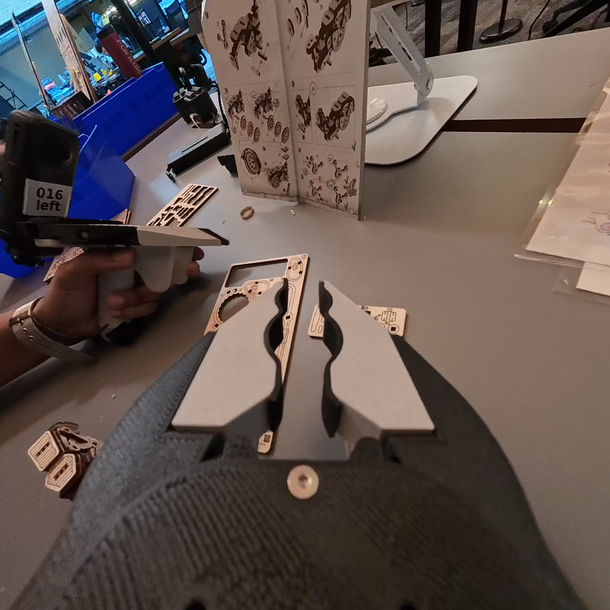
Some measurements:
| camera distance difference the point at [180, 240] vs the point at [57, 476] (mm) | 61 |
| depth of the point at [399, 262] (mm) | 201 |
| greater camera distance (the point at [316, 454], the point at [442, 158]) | point at [442, 158] |
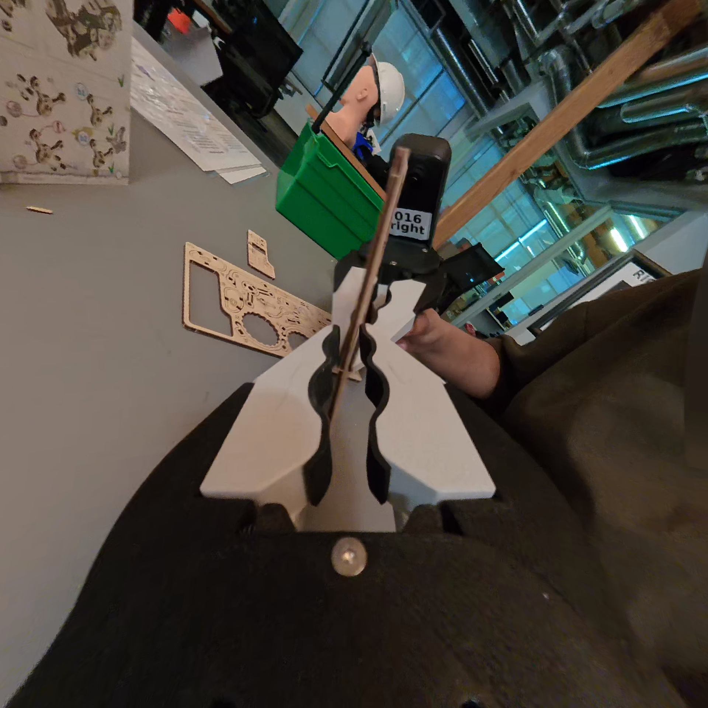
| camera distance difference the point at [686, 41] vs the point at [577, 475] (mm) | 1879 |
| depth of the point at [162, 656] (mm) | 40 |
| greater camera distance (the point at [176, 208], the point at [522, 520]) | point at [176, 208] |
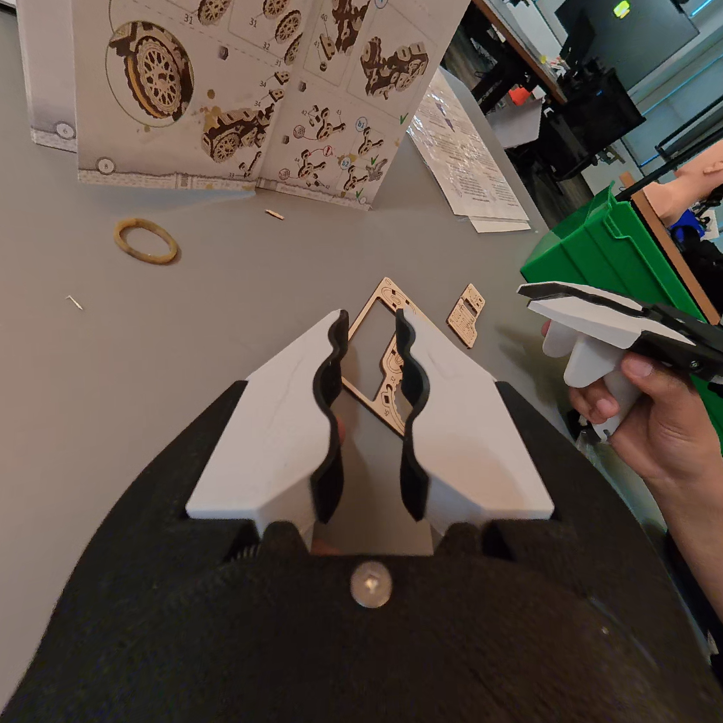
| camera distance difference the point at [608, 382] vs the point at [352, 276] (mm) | 51 |
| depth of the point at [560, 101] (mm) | 2367 |
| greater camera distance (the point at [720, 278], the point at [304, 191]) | point at [720, 278] |
